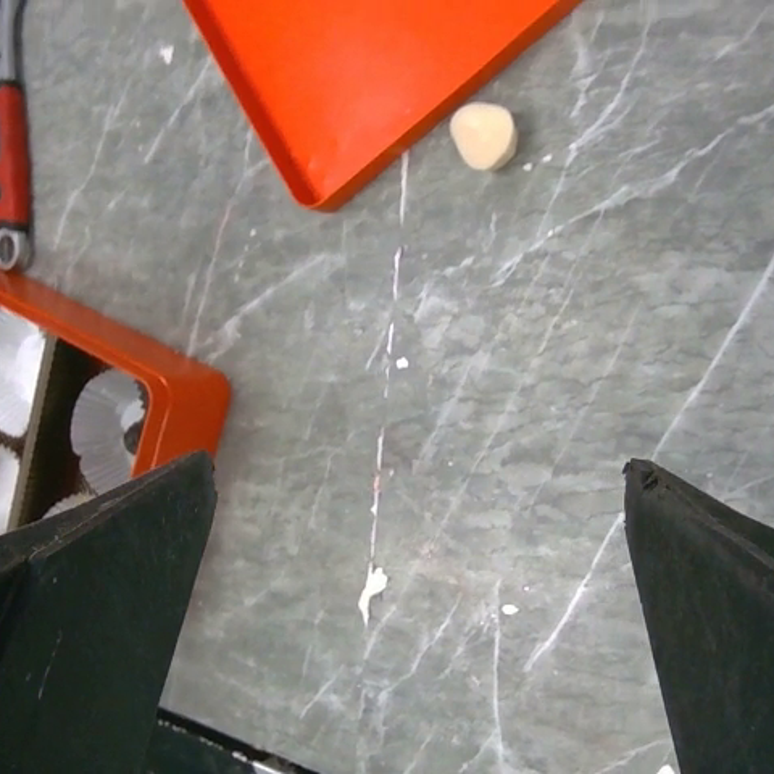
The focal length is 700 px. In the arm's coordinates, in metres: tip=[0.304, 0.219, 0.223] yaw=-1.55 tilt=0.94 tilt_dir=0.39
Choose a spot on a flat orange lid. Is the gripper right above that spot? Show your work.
Flat orange lid: at (373, 73)
Going straight down, the gripper lands at: (621, 414)
Offset right in the picture ≈ -0.133 m
Offset up in the picture ≈ 0.184 m
Picture right, in the arm's axes = (cos(yaw), sin(yaw)) = (cos(-1.55), sin(-1.55)) = (0.021, -1.000)
Picture up, in the arm's axes = (-sin(yaw), cos(yaw)) = (1.000, 0.021)
Move = offset right × picture right + offset up × picture up = -0.133 × (0.021, -1.000) + 0.184 × (1.000, 0.021) = (0.181, 0.137) m
New position = tip + move = (0.304, 0.219) + (0.181, 0.137) = (0.485, 0.356) m
Distance to move = √(0.181² + 0.137²) = 0.227 m
Lined up (within 0.02 m)? 0.227 ≥ 0.02, so no
